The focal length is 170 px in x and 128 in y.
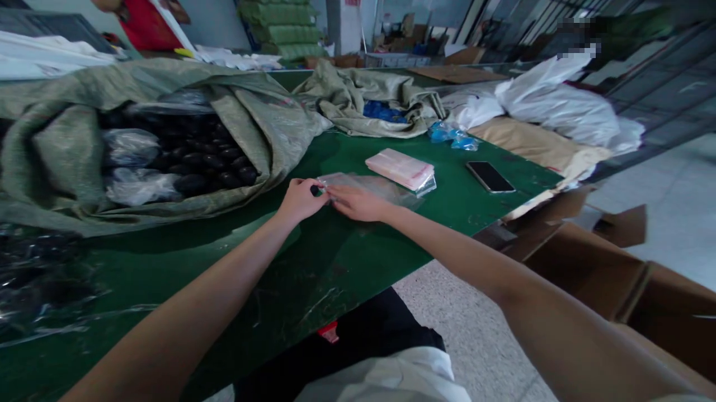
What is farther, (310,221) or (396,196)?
(396,196)

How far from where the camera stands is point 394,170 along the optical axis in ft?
1.474

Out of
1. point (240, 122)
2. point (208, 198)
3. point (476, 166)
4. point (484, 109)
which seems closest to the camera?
point (208, 198)

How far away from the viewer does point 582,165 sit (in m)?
0.833

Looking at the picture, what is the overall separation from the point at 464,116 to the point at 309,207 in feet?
3.350

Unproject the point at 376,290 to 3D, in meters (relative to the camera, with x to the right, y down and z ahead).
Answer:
(0.022, 0.194, 0.292)

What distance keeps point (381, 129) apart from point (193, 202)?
59.4cm

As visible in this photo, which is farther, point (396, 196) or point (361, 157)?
point (361, 157)

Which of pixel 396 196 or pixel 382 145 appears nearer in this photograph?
pixel 396 196

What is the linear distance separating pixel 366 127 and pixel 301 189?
1.451 ft

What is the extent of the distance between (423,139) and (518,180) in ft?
1.225

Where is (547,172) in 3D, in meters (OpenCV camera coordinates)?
(0.622, -0.136, 0.583)

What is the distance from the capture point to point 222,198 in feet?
1.112

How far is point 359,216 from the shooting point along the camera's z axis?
33.2 cm

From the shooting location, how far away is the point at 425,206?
433 mm

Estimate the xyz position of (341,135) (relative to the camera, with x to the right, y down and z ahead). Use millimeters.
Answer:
(-80, -333, 642)

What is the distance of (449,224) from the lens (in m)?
0.398

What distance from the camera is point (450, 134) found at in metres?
0.655

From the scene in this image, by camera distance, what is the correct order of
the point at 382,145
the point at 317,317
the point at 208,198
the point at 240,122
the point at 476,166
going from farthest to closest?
the point at 382,145 > the point at 476,166 > the point at 240,122 > the point at 208,198 > the point at 317,317

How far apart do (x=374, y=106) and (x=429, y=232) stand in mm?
792

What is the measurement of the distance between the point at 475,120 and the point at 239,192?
1.132 meters

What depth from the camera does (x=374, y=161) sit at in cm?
47.3

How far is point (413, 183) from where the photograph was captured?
438 mm
